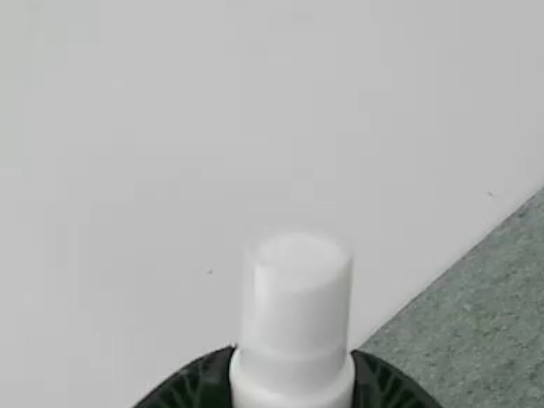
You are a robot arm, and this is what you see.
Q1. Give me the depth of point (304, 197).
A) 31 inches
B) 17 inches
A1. B) 17 inches

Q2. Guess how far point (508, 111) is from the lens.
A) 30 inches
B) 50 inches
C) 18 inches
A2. C) 18 inches

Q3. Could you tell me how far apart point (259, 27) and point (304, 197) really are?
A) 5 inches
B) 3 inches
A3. A) 5 inches

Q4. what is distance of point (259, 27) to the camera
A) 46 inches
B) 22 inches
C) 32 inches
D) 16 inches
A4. D) 16 inches

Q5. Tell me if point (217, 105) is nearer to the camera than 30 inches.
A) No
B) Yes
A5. B) Yes

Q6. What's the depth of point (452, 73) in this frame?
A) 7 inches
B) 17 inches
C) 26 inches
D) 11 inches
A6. B) 17 inches

